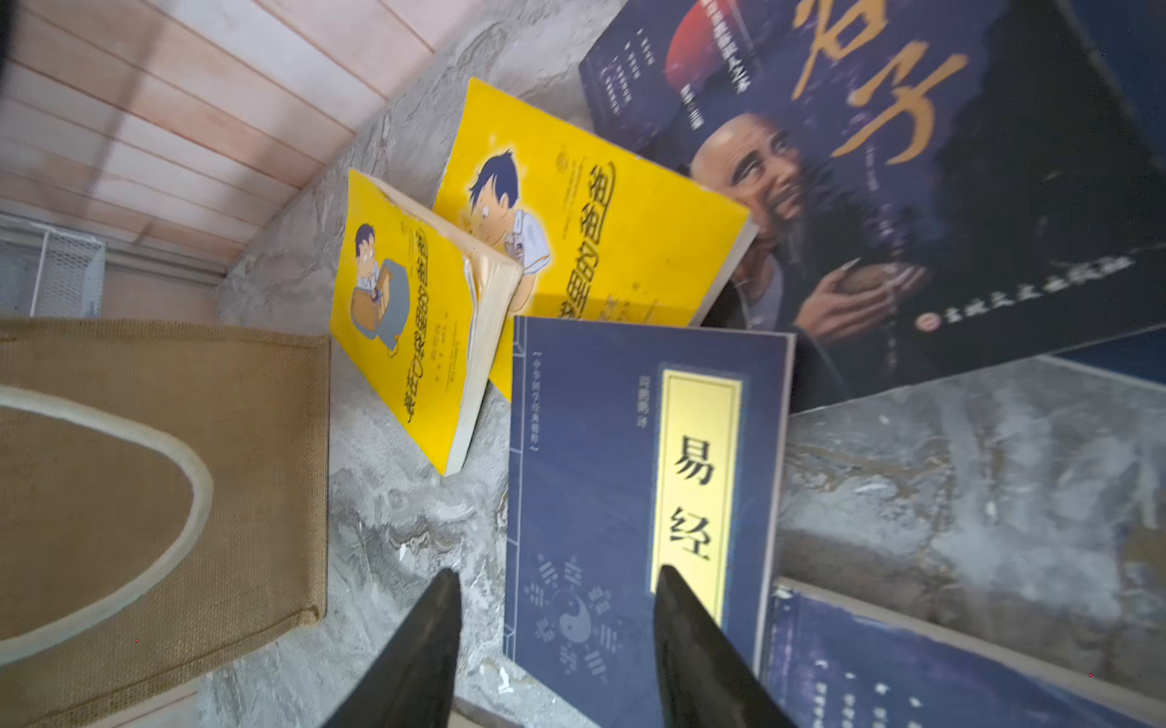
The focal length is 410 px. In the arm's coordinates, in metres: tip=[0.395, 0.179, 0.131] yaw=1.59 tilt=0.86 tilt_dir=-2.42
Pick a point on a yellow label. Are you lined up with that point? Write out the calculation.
Yellow label: pixel (696, 492)
Spot straight below the gripper: (693, 523)
Offset right in the picture ≈ 0.003 m
Offset up in the picture ≈ 0.012 m
Picture right, in the arm's axes = (cos(yaw), sin(yaw)) = (cos(1.59), sin(1.59)) = (-0.019, 1.000)
Picture up, in the arm's axes = (-sin(yaw), cos(yaw)) = (-1.000, -0.019)
Move = offset right × picture right + offset up × picture up = 0.003 × (-0.019, 1.000) + 0.012 × (-1.000, -0.019) = (-0.012, 0.003) m
Goal = tip + move = (0.395, 0.179) + (-0.012, 0.003) = (0.383, 0.182) m
Distance to move = √((-0.012)² + 0.003²) = 0.012 m
Lined up (within 0.02 m)? 0.012 < 0.02, so yes
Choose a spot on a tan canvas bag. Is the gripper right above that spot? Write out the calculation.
Tan canvas bag: pixel (158, 472)
Spot straight below the gripper: (693, 523)
Offset right in the picture ≈ -0.361 m
Offset up in the picture ≈ 0.002 m
Picture right, in the arm's axes = (cos(yaw), sin(yaw)) = (cos(1.59), sin(1.59)) = (-0.019, 1.000)
Picture up, in the arm's axes = (-sin(yaw), cos(yaw)) = (-1.000, -0.019)
Move = offset right × picture right + offset up × picture up = -0.361 × (-0.019, 1.000) + 0.002 × (-1.000, -0.019) = (0.005, -0.361) m
Goal = tip + move = (0.395, 0.179) + (0.005, -0.361) = (0.400, -0.182) m
Distance to move = √(0.005² + (-0.361)²) = 0.361 m
Lined up (within 0.02 m)? 0.361 ≥ 0.02, so no
